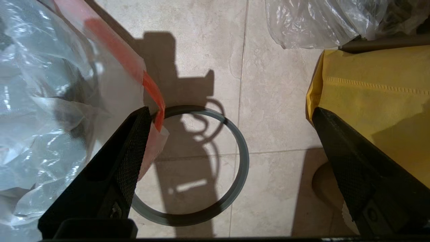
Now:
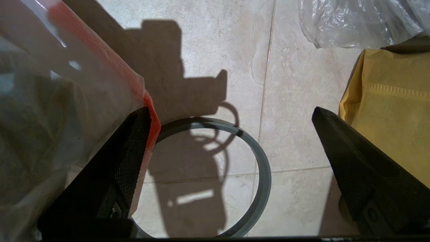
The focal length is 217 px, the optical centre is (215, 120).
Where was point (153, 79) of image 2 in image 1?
[150, 74]
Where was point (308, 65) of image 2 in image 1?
[276, 62]
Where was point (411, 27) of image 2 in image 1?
[349, 32]
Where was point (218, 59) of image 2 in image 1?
[202, 58]
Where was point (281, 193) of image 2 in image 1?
[259, 172]
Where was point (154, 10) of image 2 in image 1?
[150, 20]
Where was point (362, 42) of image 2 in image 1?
[318, 43]
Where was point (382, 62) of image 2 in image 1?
[335, 59]
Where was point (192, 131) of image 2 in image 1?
[182, 116]
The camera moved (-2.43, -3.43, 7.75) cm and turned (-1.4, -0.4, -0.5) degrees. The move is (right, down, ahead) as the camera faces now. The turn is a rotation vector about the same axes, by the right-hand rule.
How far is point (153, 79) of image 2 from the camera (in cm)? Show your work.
Same point in image 1: (150, 74)
Lens distortion: small
Without the rotation = (150, 74) rotated by (1.4, 0.4, 0.5) degrees = (152, 68)
Disparity in y = 68 - 79 = -11 px
Pixels from centre = 68 - 120 = -52 px
Depth = (focal length × move down - pixels from centre × move ahead) / disparity = (217 × (-3.43) - (-52) × 7.75) / (-11) = (-744.31 - (-403)) / (-11) = -341.31 / (-11) = 31.0 cm
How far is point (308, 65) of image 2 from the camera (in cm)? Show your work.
Same point in image 1: (276, 62)
Lens distortion: small
Without the rotation = (276, 62) rotated by (1.4, 0.4, 0.5) degrees = (279, 57)
Disparity in x = 279 - 308 = -29 px
Pixels from centre = 279 - 215 = 64 px
Depth = (focal length × move right - pixels from centre × move ahead) / disparity = (217 × (-2.43) - 64 × 7.75) / (-29) = (-527.31 - 496) / (-29) = -1023.31 / (-29) = 35.3 cm
